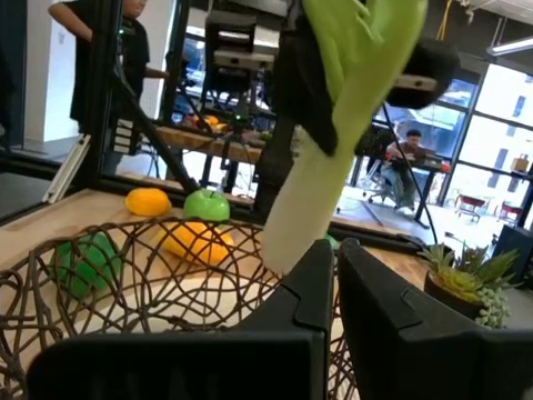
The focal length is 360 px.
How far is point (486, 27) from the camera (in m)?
4.361
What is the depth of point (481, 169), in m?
4.650
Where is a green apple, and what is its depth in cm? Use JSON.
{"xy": [207, 207], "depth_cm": 62.8}
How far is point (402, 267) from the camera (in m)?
0.732
